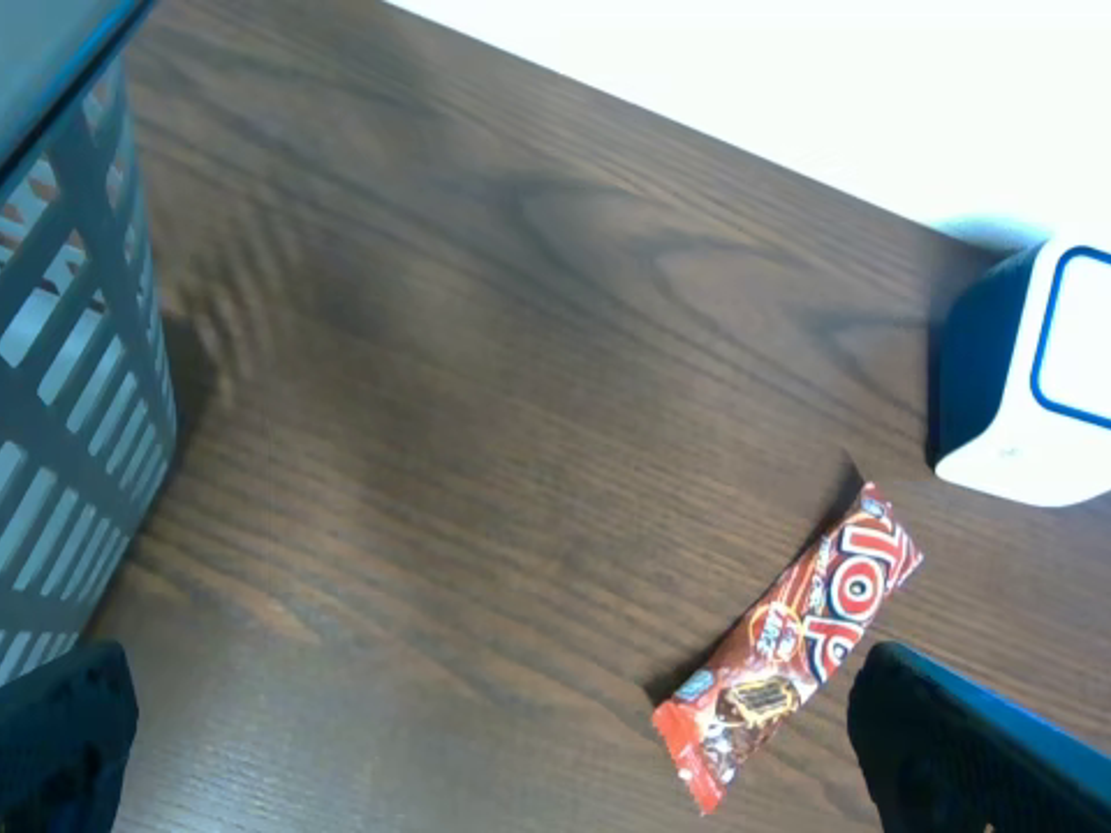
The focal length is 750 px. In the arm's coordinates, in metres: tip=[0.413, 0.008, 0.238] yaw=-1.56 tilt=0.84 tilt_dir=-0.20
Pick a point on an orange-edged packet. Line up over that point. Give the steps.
Orange-edged packet: pixel (788, 646)
Going straight down, the gripper lands at: (355, 694)
Gap right in the image ≈ 0.194 m
Gap up in the image ≈ 0.022 m
Image right, in the arm's axes = (cos(yaw), sin(yaw)) = (cos(-1.56), sin(-1.56)) = (0.011, -1.000)
Image up, in the arm's axes = (-sin(yaw), cos(yaw)) = (1.000, 0.011)
Move = gap right × image right + gap up × image up = 0.194 × (0.011, -1.000) + 0.022 × (1.000, 0.011) = (0.024, -0.194) m
New position = tip + move = (0.413, 0.008) + (0.024, -0.194) = (0.437, -0.186) m
Length of the move = √(0.024² + (-0.194)²) = 0.195 m
Lined up before the move (within 0.02 m)? 0.195 ≥ 0.02, so no
